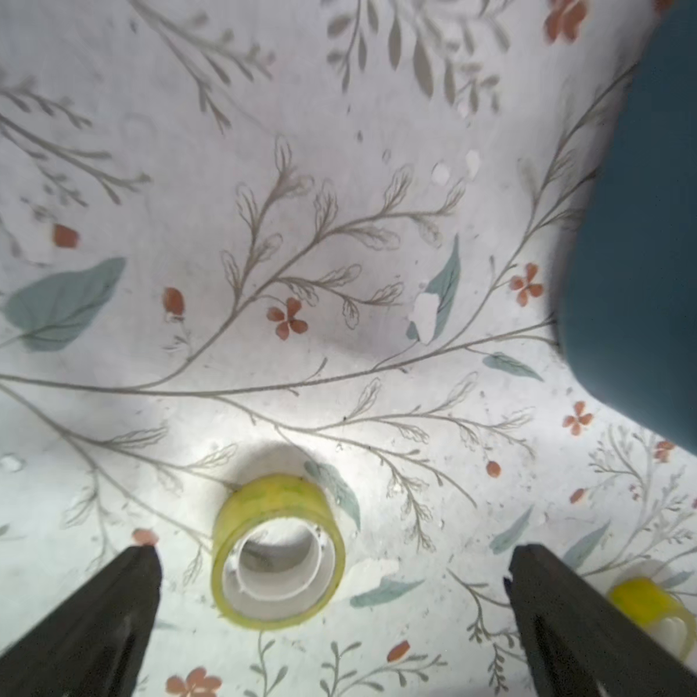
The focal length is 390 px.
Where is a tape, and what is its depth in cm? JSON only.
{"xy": [277, 538], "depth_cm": 13.8}
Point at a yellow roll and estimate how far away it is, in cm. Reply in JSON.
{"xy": [649, 606], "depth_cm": 19.1}
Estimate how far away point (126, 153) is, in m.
0.100
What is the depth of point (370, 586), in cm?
15.5
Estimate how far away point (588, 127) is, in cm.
13.5
